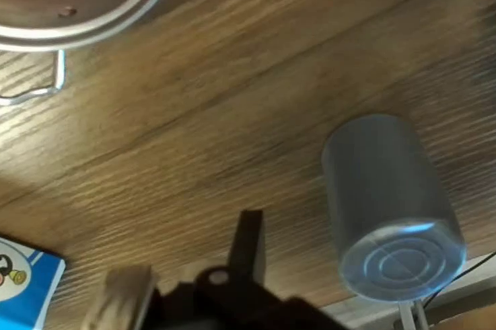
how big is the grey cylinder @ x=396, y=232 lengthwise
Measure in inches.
2.8

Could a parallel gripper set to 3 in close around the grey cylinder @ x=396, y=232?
Yes.

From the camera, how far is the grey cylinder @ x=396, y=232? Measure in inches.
5.9

